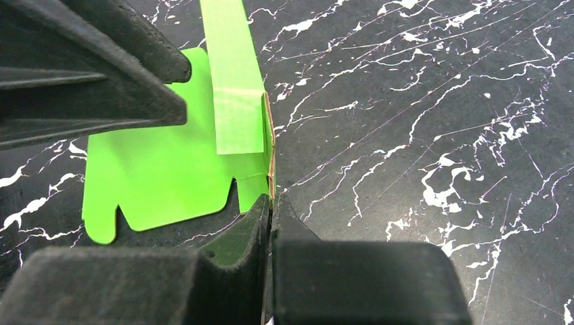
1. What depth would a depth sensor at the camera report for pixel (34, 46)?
About 0.097 metres.
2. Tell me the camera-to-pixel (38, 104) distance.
It's roughly 0.109 metres from the lens.
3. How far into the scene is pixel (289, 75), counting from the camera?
Roughly 0.246 metres.
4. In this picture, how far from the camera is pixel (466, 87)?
It's roughly 0.233 metres from the lens.
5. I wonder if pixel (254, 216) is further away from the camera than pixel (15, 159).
no
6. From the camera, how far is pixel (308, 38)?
Depth: 0.265 metres.
